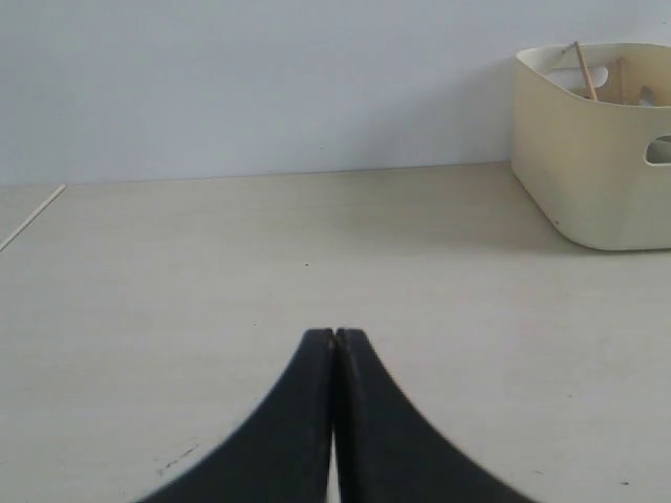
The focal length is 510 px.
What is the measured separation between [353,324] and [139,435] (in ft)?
0.59

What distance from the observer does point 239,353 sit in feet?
1.36

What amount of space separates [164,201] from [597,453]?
546 millimetres

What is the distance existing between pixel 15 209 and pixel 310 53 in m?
0.43

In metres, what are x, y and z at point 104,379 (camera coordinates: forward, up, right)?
(0.400, -0.117, -0.176)

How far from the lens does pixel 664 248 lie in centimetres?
49.7

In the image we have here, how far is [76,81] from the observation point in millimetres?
662

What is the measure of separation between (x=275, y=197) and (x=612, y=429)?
445 mm

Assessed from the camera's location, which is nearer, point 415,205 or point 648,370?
point 648,370

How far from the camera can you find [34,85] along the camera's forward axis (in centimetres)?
66.7

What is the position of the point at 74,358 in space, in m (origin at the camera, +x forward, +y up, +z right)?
(0.423, -0.106, -0.210)

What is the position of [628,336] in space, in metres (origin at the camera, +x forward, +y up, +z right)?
(0.398, -0.083, 0.226)

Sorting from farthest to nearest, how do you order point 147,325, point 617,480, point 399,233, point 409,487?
point 399,233 > point 147,325 > point 617,480 > point 409,487

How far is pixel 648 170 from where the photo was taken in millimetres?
437

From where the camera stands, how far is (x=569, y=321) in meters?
0.42

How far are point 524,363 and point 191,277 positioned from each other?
0.32 meters

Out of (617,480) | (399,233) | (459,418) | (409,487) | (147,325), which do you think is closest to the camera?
(409,487)

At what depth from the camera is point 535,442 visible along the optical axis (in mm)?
325

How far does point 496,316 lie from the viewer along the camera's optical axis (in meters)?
0.43

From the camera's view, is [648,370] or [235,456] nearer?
[235,456]

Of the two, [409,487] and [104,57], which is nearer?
[409,487]

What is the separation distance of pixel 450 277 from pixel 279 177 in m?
0.32

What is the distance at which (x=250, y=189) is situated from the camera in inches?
26.93
